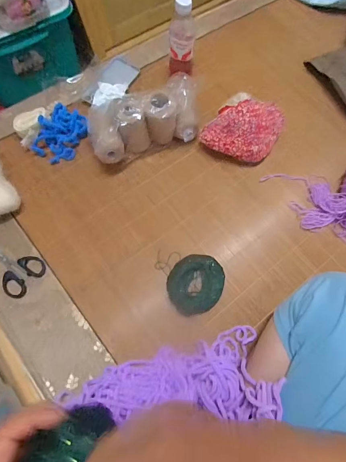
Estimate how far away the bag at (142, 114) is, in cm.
60.4
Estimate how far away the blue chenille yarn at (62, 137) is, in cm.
62.7
